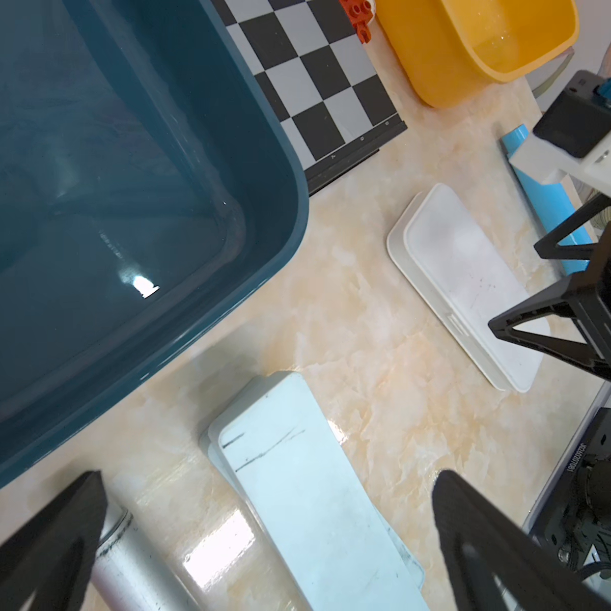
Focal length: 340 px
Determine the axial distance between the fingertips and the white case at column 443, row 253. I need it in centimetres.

23.0 centimetres

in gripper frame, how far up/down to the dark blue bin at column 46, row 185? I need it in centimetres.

up by 5.1 centimetres

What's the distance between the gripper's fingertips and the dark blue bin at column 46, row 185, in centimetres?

21.1 centimetres

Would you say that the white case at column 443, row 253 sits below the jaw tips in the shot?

no

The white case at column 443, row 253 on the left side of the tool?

no

